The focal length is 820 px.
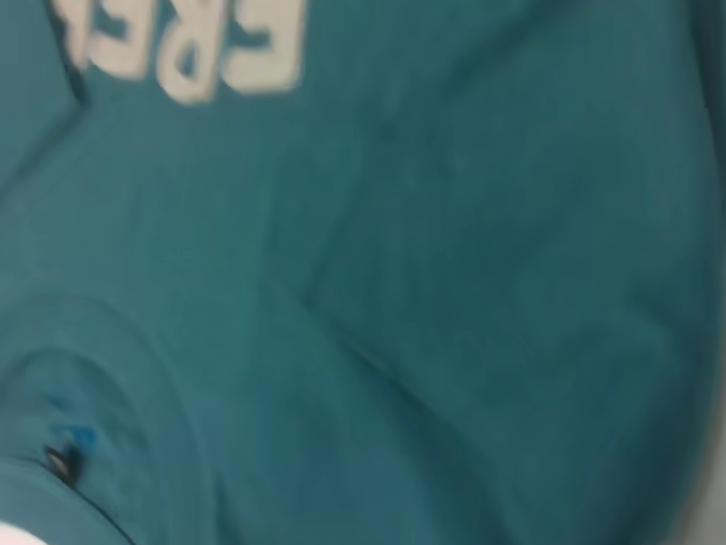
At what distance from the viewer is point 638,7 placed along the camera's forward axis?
0.653ft

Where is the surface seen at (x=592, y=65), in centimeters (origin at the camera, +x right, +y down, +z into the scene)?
(5.9, -5.3, 20.8)

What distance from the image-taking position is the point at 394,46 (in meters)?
0.239

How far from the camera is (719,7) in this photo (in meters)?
0.188

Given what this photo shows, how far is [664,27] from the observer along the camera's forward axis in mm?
195

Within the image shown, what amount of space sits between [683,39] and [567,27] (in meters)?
0.030

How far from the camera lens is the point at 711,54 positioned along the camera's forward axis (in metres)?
0.189

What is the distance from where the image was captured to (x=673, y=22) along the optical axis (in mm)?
194

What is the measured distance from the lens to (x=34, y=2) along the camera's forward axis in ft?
1.161

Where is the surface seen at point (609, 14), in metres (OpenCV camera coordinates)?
(0.061, -0.064, 0.204)

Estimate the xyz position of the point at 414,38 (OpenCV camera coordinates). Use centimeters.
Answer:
(1.5, -6.7, 23.5)

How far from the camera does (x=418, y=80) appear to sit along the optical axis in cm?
23.6

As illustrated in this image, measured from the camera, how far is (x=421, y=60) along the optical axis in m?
0.234
